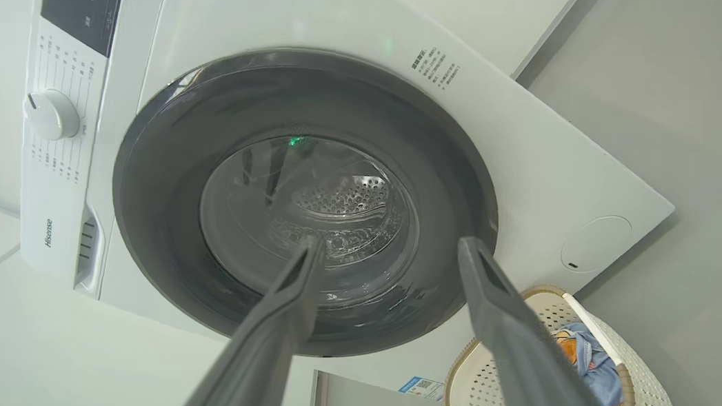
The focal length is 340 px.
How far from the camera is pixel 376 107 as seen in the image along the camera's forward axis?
0.340 m

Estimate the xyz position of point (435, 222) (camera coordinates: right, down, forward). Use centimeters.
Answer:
(9.4, 2.4, 42.7)

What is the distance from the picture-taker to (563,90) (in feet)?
2.737

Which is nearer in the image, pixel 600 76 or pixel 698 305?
pixel 698 305

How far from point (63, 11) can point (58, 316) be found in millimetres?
1006

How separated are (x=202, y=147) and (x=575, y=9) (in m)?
1.087

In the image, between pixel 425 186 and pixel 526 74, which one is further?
pixel 526 74

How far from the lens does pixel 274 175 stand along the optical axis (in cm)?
43.9

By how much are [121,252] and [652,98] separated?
924 mm

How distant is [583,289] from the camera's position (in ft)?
1.805

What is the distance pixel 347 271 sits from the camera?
1.725 feet

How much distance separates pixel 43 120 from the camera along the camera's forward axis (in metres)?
0.386

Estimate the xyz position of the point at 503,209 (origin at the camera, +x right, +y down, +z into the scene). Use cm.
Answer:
(18.7, 0.9, 44.1)

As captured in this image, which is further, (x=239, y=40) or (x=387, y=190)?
(x=387, y=190)

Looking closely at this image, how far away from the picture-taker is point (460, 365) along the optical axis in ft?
1.781

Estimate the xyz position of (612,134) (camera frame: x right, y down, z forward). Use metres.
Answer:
(0.496, -0.137, 0.646)

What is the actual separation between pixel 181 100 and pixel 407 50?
0.227 metres

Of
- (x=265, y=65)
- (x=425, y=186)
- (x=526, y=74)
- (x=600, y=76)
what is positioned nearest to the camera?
(x=265, y=65)

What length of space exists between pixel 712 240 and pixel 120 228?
765 millimetres

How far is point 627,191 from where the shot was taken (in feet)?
1.422

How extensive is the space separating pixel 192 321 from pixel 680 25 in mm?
1023

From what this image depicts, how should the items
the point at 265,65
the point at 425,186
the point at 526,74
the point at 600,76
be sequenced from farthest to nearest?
the point at 526,74
the point at 600,76
the point at 425,186
the point at 265,65

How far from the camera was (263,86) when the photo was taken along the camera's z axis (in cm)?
33.2
